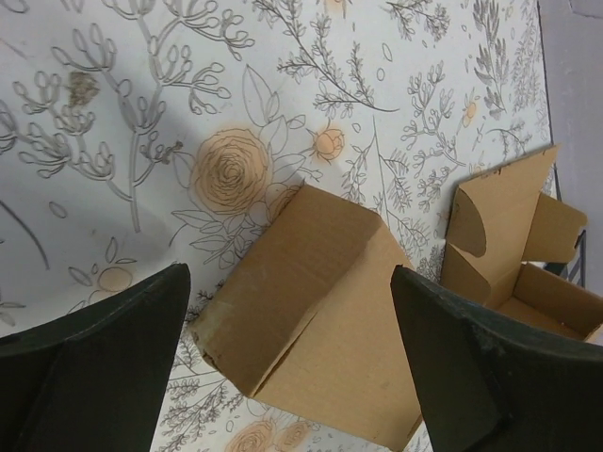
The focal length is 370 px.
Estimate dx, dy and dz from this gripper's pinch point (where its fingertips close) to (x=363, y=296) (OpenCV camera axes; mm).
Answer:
(32, 12, 16)

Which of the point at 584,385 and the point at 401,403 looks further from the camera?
the point at 401,403

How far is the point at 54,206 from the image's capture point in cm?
12.6

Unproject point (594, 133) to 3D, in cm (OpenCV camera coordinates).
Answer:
(29.5, -9.5, 36.0)

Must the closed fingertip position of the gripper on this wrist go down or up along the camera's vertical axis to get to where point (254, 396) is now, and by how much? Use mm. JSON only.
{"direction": "down", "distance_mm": 47}

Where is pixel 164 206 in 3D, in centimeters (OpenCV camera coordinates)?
(-5.3, -0.9, 15.0)

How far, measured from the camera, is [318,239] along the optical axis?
0.538 feet

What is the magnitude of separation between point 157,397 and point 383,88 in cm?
18.1

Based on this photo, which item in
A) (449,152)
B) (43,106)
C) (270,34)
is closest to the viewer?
(43,106)

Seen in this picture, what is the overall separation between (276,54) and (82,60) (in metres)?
0.07

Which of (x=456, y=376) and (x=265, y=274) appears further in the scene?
(x=265, y=274)

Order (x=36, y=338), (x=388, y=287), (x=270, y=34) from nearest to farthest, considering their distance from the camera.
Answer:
(x=36, y=338), (x=270, y=34), (x=388, y=287)

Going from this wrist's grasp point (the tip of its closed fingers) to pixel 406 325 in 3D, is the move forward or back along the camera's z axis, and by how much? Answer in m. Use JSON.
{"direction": "back", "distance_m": 0.020}

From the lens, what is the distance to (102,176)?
0.433 feet

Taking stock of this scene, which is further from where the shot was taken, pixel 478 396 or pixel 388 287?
pixel 388 287

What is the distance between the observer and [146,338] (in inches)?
4.14

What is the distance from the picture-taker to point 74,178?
12.7cm

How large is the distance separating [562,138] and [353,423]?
0.37 metres

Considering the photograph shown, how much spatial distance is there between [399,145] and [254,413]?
190mm

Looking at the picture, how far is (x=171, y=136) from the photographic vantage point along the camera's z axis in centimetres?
14.2

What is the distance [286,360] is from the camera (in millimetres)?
146

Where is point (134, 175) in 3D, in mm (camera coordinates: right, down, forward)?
(-60, -20, 139)

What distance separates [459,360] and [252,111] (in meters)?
0.12

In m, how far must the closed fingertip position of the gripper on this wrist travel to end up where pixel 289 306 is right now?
0.01

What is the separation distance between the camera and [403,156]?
0.23 metres

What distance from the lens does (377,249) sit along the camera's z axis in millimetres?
161

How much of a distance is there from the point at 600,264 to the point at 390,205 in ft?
1.70
